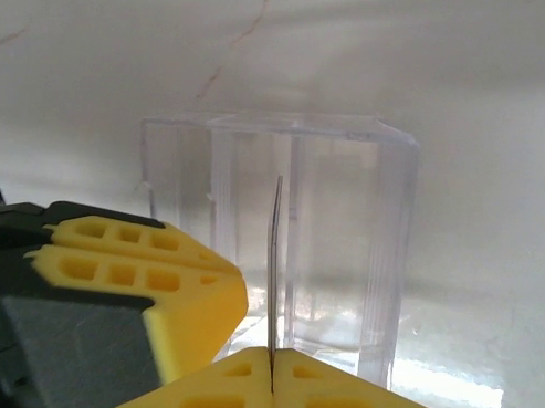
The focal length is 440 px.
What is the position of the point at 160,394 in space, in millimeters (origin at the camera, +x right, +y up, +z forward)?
(-18, -31, 70)

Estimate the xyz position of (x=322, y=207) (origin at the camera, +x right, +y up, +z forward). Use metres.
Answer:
(0.021, -0.001, 0.184)

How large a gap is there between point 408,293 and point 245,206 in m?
0.08

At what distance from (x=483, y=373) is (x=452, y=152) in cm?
8.8

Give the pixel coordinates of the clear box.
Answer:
[342,227]

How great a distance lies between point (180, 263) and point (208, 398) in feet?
0.24

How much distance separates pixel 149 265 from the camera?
0.13m

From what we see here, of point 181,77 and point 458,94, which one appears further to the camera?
point 181,77

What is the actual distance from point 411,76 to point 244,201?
88 millimetres

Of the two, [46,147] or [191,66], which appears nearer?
[191,66]

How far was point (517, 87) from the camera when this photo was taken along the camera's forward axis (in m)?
0.15

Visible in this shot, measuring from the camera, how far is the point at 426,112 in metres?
0.16

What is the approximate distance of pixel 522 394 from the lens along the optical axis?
16.4cm

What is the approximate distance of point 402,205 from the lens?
0.558 ft

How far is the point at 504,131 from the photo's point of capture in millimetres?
151

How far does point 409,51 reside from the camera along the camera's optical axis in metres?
0.16

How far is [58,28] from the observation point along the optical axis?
0.23 m

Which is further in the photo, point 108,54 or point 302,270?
point 108,54
